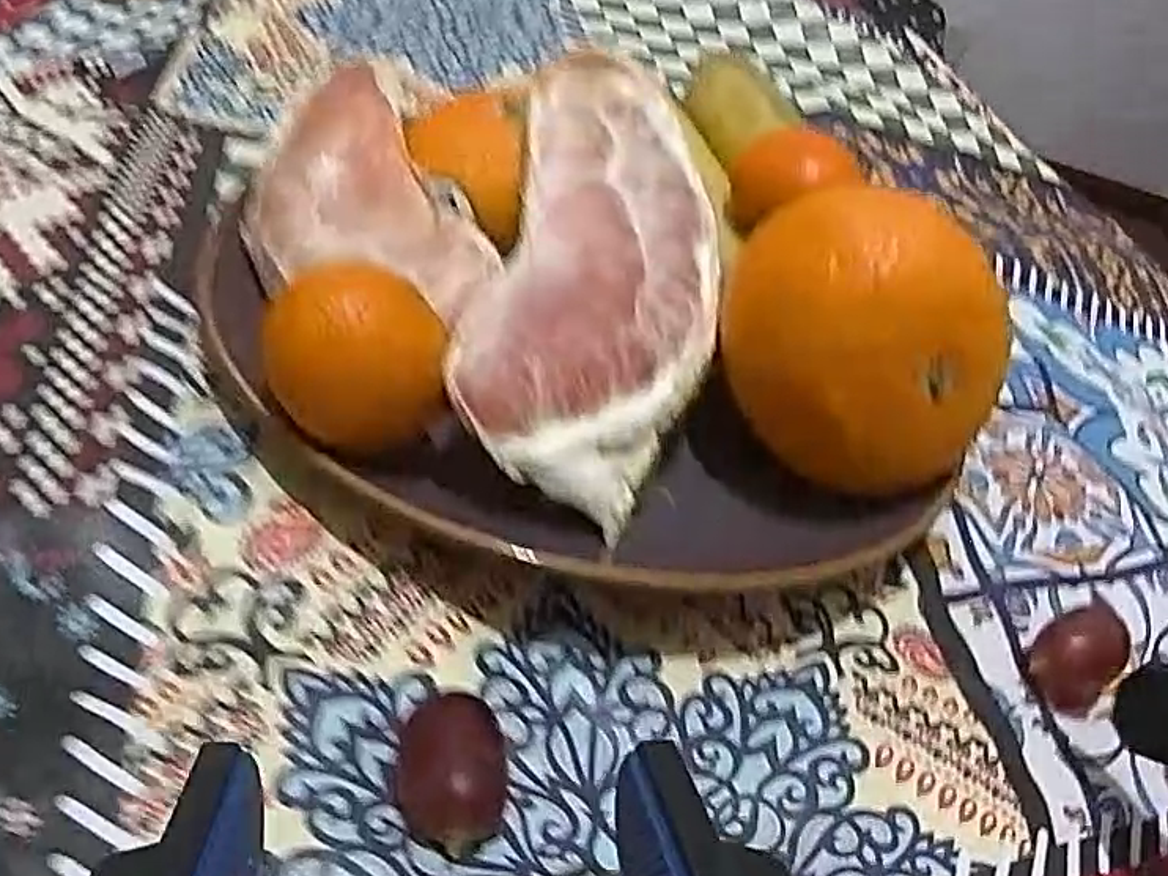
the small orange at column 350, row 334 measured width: 3 cm.
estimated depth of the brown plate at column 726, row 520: 20 cm.
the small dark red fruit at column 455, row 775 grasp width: 2 cm.
